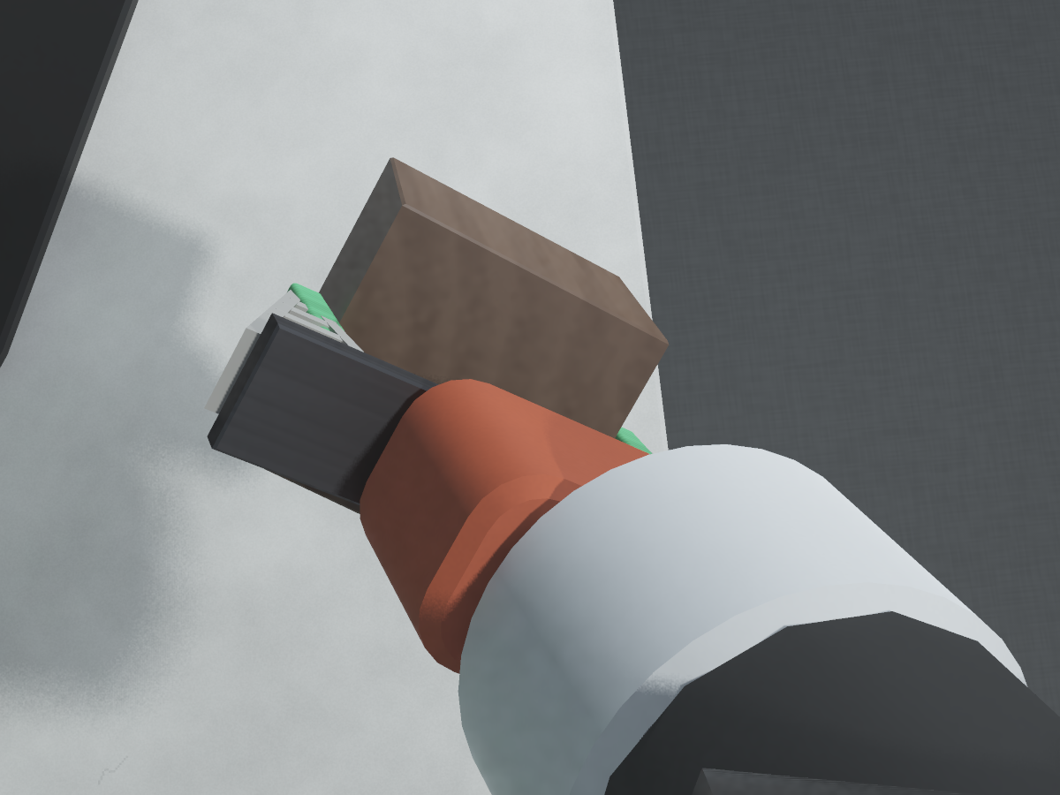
<question>What's the camera's distance to pixel (762, 418)? A rough figure will do.</question>
<answer>143cm</answer>
<question>What's the camera's distance to pixel (606, 492)? A rough figure will do.</question>
<answer>25cm</answer>
<question>What's the camera's distance to pixel (1, 156)? A rough figure will do.</question>
<answer>67cm</answer>
<question>What's the camera's distance to pixel (995, 639)? A rough figure will do.</question>
<answer>23cm</answer>
<question>What's the camera's distance to pixel (70, 260)? A rough figure will do.</question>
<answer>67cm</answer>
<question>What's the camera's distance to pixel (473, 498)? A rough figure will do.</question>
<answer>26cm</answer>
